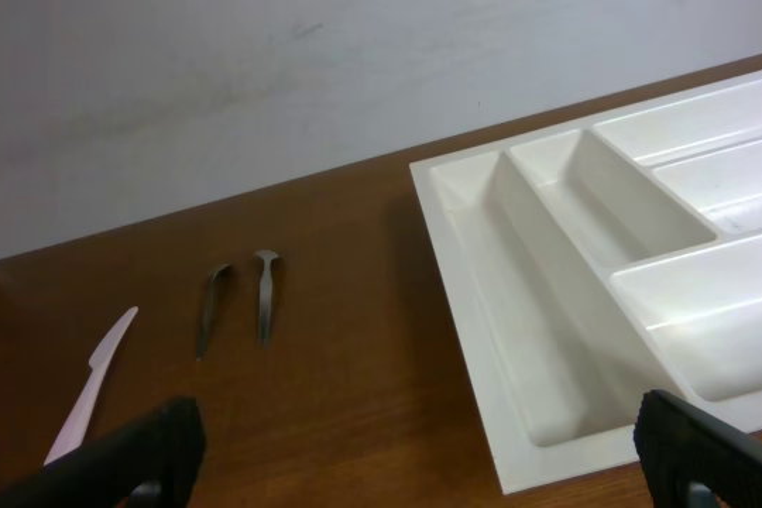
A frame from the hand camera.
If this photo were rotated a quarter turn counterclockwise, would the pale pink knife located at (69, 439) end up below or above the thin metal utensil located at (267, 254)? Below
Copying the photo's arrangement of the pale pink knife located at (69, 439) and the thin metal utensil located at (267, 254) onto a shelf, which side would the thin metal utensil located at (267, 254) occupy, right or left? Right
